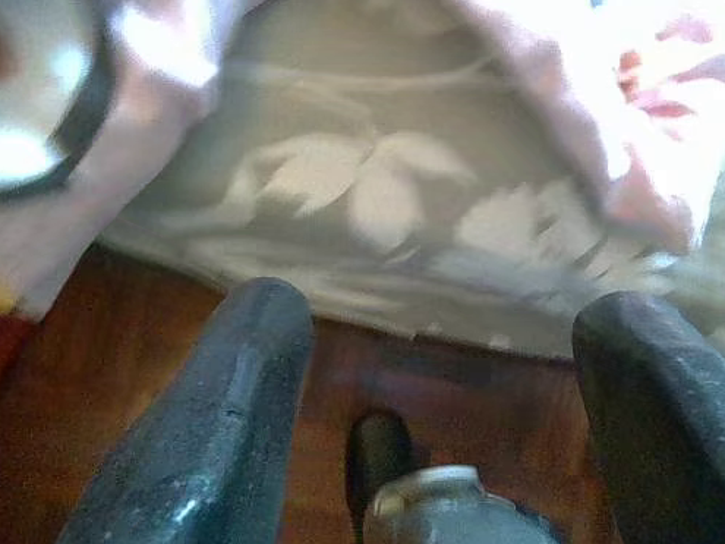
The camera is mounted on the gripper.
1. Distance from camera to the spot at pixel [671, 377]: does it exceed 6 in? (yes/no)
No.
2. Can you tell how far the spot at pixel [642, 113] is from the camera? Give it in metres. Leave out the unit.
0.228
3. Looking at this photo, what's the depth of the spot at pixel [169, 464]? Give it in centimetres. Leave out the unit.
5.8
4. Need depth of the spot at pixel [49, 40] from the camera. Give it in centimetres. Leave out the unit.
19.1
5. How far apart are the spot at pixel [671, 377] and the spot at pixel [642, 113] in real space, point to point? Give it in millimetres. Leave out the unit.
191
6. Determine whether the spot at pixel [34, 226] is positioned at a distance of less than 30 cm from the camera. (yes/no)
Yes.
